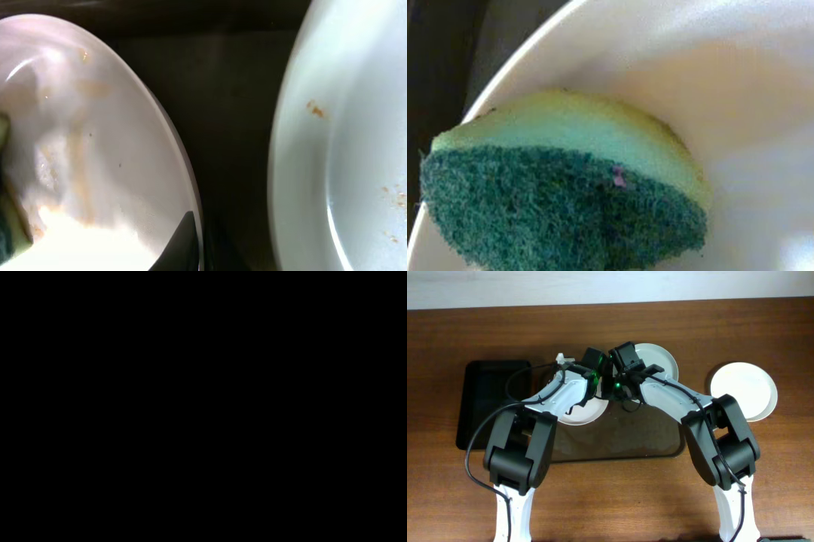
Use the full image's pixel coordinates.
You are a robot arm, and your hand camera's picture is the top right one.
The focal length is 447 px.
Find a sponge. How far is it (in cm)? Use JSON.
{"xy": [561, 215], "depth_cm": 7.9}
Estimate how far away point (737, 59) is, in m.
0.089
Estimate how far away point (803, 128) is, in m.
0.086
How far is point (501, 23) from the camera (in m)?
0.115
